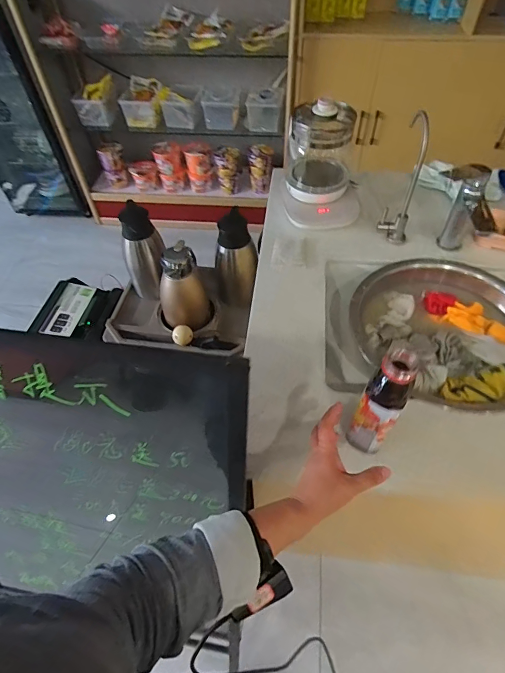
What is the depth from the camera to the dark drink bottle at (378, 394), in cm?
53.2
